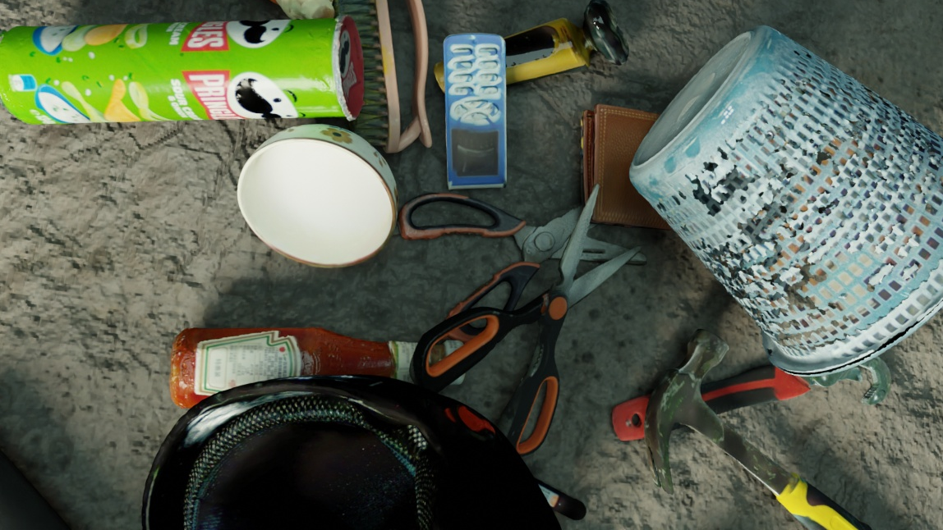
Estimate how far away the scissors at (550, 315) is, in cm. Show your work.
Opposite edges: (595, 186), (465, 374)
Physical size across the line of sight: about 17.8 cm
Size in pixels = sqrt((595 - 465)^2 + (374 - 186)^2) = 229 px
Focal length: about 750 px
Distance from the camera = focal length * physical size / size in pixels = 750 * 17.8 / 229 = 58.3 cm
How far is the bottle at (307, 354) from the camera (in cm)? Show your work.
Opposite edges: (169, 369), (410, 369)
Physical size across the line of sight: about 17.8 cm
Size in pixels = 410 - 169 = 241 px
Distance from the camera = focal length * physical size / size in pixels = 750 * 17.8 / 241 = 55.4 cm
